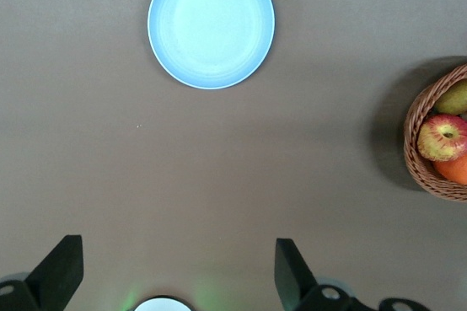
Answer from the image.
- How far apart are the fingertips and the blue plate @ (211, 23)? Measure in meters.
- Around 0.44 metres, I'd say.
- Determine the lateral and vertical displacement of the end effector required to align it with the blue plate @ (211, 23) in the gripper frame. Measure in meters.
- Shift 0.03 metres to the right and 0.21 metres up.
